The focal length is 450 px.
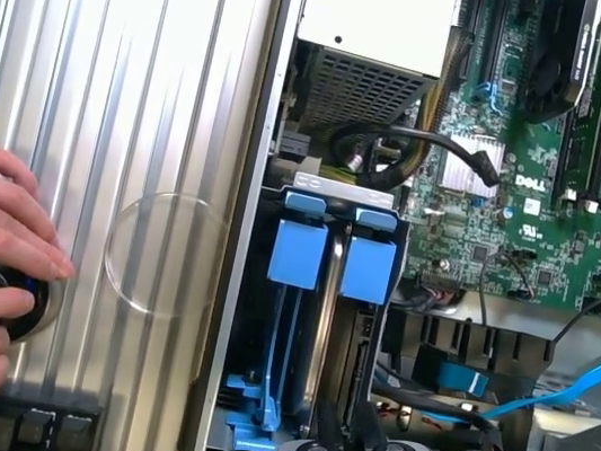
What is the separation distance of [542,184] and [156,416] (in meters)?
0.36

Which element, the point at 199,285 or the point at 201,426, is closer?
the point at 201,426

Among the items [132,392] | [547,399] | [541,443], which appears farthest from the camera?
[132,392]

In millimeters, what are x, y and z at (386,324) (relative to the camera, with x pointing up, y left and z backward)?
(-64, -56, -284)

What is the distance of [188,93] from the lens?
352 millimetres

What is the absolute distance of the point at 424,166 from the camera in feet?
1.13

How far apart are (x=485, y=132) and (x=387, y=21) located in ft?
0.64

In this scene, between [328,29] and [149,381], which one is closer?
[328,29]

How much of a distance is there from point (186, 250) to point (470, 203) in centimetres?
22.5

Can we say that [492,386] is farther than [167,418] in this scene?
No

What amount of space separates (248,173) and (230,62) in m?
0.21

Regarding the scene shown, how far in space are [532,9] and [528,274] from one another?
0.21 m

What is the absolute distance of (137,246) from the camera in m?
0.34

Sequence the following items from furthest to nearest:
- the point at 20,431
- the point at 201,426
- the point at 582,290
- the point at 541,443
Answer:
the point at 582,290
the point at 20,431
the point at 541,443
the point at 201,426

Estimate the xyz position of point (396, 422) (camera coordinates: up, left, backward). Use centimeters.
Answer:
(-11.1, -5.4, -24.2)

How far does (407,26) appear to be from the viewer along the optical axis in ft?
0.62

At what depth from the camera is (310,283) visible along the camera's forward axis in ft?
0.63

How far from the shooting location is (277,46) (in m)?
0.18

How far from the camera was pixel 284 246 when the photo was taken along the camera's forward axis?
0.621ft

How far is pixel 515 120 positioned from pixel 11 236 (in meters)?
0.37

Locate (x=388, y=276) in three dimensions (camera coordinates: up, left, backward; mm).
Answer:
(-23, -40, -198)

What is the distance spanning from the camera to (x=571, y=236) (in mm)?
356

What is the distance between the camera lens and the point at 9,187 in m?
0.28
